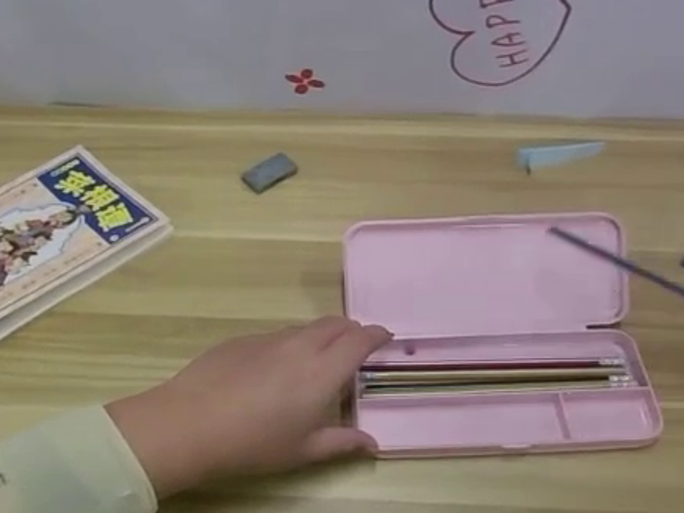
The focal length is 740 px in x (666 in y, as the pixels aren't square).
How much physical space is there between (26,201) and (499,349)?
408mm

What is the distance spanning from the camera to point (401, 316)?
1.774 ft

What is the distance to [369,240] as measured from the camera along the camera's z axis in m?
0.529

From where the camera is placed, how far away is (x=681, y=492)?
484 millimetres

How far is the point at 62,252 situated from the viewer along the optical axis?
573 millimetres

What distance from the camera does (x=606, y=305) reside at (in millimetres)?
546

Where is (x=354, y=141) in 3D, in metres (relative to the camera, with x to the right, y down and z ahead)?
(0.011, -0.114, 0.664)

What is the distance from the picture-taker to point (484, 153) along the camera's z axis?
65.7cm

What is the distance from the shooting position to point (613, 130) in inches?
26.73

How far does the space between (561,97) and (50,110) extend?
0.479 meters

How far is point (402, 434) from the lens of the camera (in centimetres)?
49.3

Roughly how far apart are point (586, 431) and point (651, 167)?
11.22 inches

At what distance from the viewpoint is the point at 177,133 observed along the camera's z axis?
67.1cm

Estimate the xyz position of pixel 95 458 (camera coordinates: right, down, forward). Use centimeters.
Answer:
(-12.0, 10.9, 36.3)

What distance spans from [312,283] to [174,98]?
0.847 ft

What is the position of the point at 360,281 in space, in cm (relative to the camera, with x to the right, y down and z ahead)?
(1.3, 2.0, 53.5)
